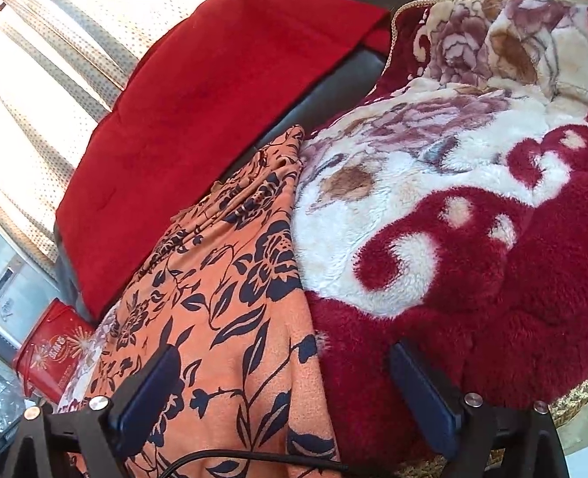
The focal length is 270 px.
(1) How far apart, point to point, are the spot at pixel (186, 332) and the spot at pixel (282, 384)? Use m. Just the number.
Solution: 0.111
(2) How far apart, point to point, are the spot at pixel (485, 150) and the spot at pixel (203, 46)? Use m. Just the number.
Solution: 0.682
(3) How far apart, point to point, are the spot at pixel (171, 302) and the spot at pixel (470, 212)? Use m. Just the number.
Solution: 0.255
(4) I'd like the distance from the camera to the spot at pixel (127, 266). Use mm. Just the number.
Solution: 682
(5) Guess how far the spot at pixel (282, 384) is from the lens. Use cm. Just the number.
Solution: 11.4
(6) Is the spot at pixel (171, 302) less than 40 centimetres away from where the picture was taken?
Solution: Yes.
